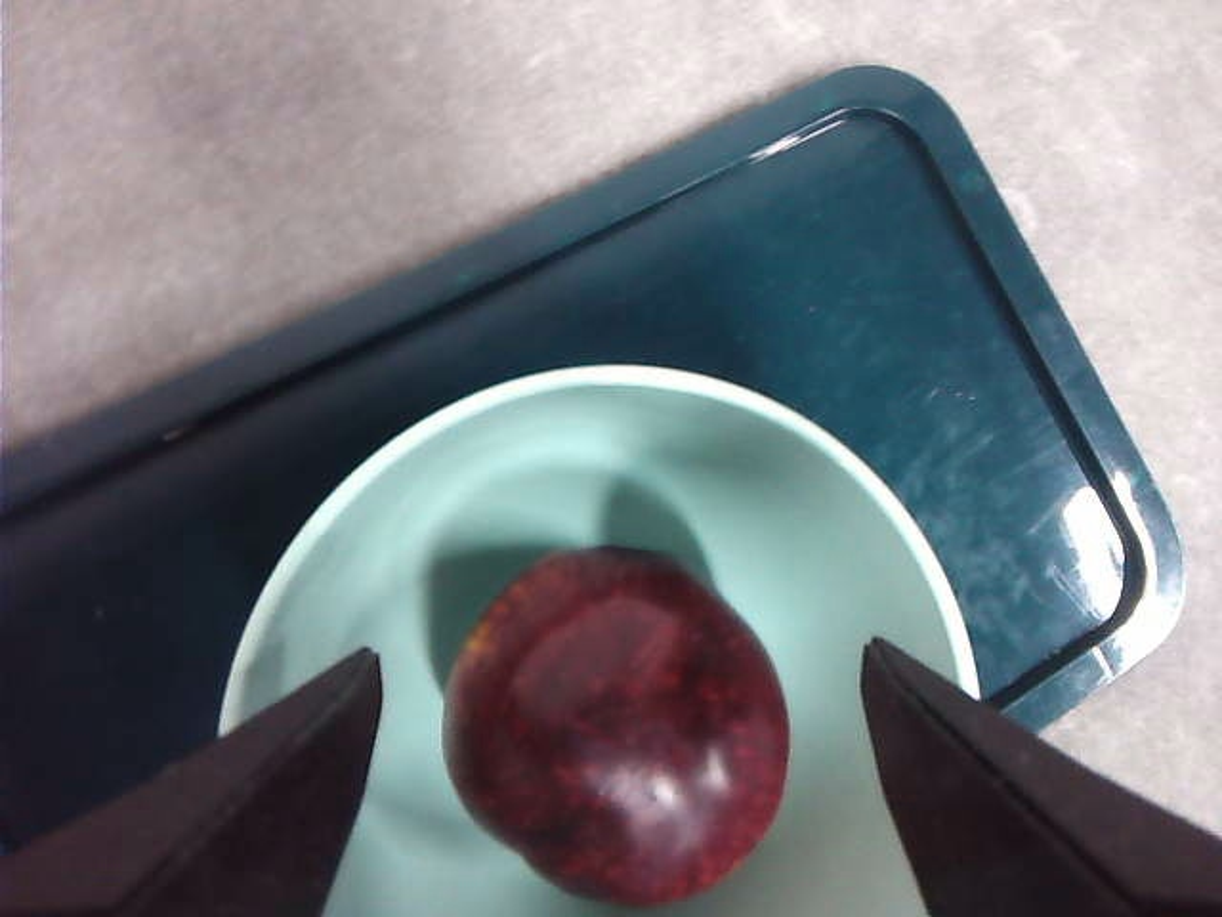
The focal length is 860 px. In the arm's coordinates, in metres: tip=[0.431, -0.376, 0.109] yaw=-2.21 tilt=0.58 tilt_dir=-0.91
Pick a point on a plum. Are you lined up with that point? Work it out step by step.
Plum: pixel (619, 723)
Spot straight below the gripper: (612, 664)
Error right in the image ≈ 0.001 m
Error up in the image ≈ -0.009 m
Image right, in the arm's axes = (cos(yaw), sin(yaw)) = (cos(-2.21), sin(-2.21)) = (-0.597, -0.803)
Image up, in the arm's axes = (-sin(yaw), cos(yaw)) = (0.803, -0.597)
Move = error right × image right + error up × image up = 0.001 × (-0.597, -0.803) + (-0.009) × (0.803, -0.597) = (-0.008, 0.005) m
Target = tip + move = (0.431, -0.376) + (-0.008, 0.005) = (0.423, -0.371) m
Length of the move = √((-0.008)² + 0.005²) = 0.009 m
Lined up (within 0.02 m)? 0.009 < 0.02, so yes
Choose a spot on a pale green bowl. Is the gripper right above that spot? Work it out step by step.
Pale green bowl: pixel (839, 518)
Spot straight below the gripper: (612, 664)
Error right in the image ≈ 0.045 m
Error up in the image ≈ 0.026 m
Image right, in the arm's axes = (cos(yaw), sin(yaw)) = (cos(-2.21), sin(-2.21)) = (-0.597, -0.803)
Image up, in the arm's axes = (-sin(yaw), cos(yaw)) = (0.803, -0.597)
Move = error right × image right + error up × image up = 0.045 × (-0.597, -0.803) + 0.026 × (0.803, -0.597) = (-0.006, -0.052) m
Target = tip + move = (0.431, -0.376) + (-0.006, -0.052) = (0.425, -0.428) m
Length of the move = √((-0.006)² + (-0.052)²) = 0.052 m
Lined up (within 0.02 m)? 0.052 ≥ 0.02, so no
